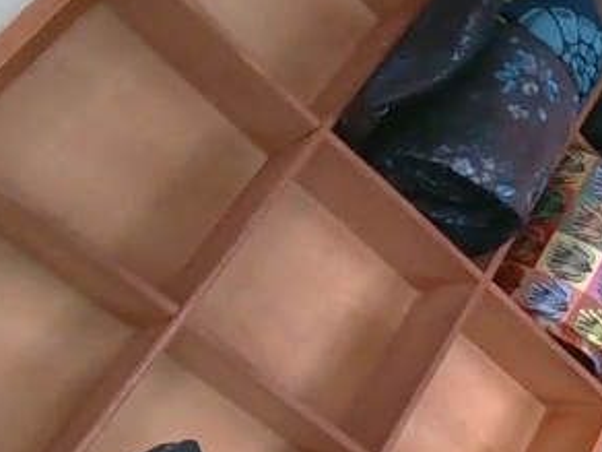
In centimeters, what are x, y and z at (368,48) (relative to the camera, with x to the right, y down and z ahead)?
(2.8, -7.0, 36.6)

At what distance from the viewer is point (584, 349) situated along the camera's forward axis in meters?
0.344

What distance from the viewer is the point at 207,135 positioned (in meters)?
0.356

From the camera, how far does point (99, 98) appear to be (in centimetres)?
34.3

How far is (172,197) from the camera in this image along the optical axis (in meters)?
0.347

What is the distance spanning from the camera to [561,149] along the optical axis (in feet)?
1.115

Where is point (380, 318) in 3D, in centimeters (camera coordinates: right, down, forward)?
(3.4, 3.9, 37.2)

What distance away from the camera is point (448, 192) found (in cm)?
32.9

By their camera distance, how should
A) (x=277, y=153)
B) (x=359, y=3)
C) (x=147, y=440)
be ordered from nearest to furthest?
(x=147, y=440)
(x=277, y=153)
(x=359, y=3)

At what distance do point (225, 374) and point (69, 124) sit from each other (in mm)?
101

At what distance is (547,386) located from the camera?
1.244 ft

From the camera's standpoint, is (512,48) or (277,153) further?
(277,153)

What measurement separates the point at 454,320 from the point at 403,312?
0.141 ft

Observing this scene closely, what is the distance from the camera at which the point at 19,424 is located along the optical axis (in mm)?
313

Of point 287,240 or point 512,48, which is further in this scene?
point 287,240

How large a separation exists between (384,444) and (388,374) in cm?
4.2

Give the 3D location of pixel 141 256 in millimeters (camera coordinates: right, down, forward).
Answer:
(-54, 12, 338)

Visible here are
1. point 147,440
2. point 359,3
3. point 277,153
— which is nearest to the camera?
point 147,440

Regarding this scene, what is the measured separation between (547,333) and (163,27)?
0.597 feet

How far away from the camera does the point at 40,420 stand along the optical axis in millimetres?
315

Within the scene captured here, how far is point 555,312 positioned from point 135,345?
0.515ft

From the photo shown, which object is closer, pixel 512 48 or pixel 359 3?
pixel 512 48

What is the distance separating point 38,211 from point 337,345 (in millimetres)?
127
